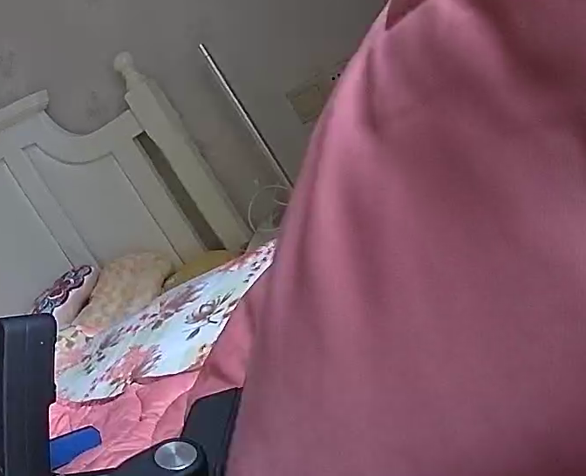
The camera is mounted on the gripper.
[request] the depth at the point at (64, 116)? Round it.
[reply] approximately 135 cm
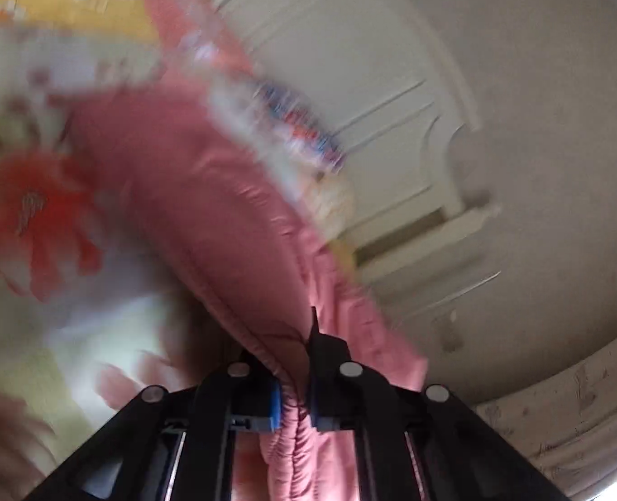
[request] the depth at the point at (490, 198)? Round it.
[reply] approximately 80 cm
